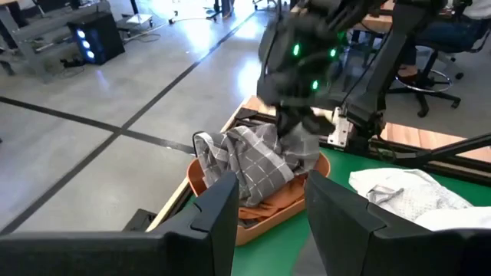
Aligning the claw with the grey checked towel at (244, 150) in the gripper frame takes 0.019 m to the left and 0.131 m down.
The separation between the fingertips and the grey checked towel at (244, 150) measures 0.383 m.
